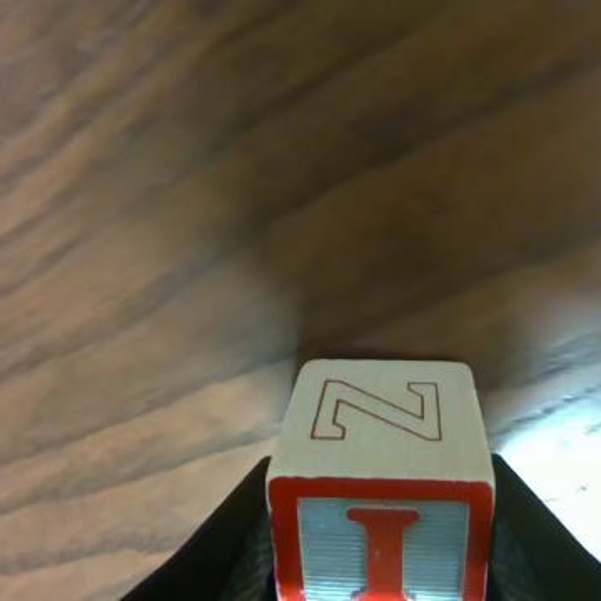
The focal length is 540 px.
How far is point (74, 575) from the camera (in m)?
0.136
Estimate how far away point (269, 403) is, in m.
0.107
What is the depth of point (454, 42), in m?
0.078
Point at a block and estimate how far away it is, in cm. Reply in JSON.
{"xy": [379, 474], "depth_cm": 6.8}
